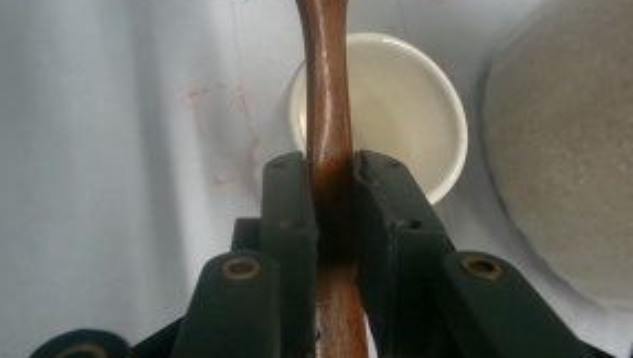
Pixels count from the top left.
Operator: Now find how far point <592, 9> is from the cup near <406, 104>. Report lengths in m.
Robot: 0.074m
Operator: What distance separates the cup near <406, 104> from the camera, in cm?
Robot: 17.9cm
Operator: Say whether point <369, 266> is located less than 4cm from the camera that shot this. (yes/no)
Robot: no
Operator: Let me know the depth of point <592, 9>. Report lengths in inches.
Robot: 7.0in
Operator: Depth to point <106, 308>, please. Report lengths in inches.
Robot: 7.1in
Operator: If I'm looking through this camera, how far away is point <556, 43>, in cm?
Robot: 19.2cm
